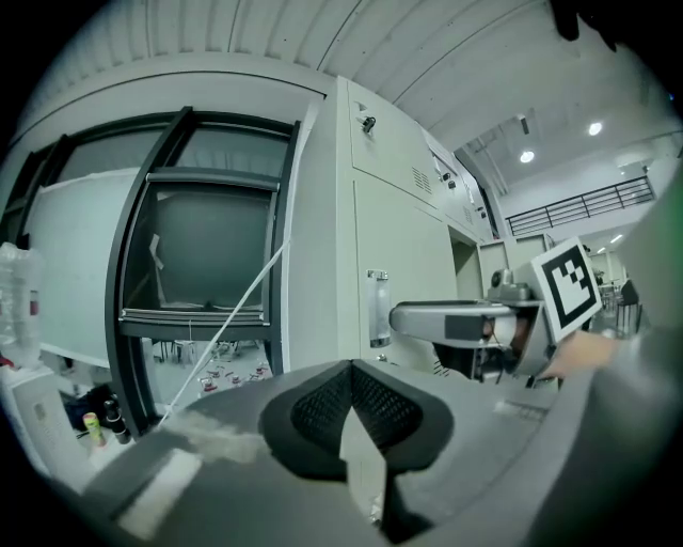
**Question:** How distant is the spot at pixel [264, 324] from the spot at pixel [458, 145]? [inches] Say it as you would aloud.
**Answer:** eighty-seven inches

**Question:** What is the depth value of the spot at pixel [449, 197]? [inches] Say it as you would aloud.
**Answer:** seventeen inches

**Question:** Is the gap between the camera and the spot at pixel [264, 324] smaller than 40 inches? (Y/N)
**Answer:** Y

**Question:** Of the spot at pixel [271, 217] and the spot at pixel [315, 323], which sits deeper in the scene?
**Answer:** the spot at pixel [271, 217]

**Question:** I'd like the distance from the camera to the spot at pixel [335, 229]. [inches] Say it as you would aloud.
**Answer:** eight inches

